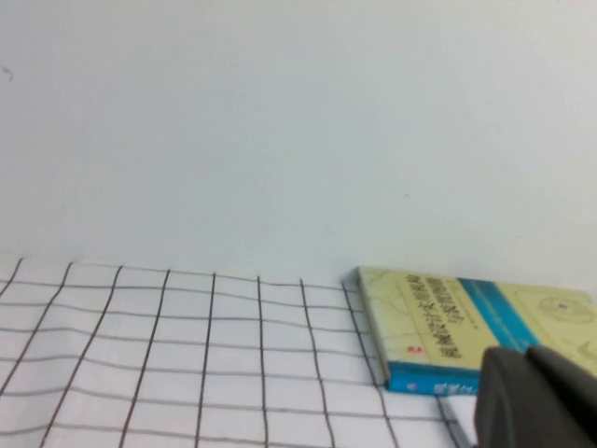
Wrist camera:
**Estimate the depth separation of the surface at (x=352, y=148) relative to the surface at (x=479, y=428).**
Approximately 45.7 cm

**How far is the surface at (x=44, y=63) from me, looking through this camera?**
Approximately 50.7 cm

**The surface at (x=365, y=99) or the surface at (x=278, y=421), which one's closer?**
The surface at (x=278, y=421)

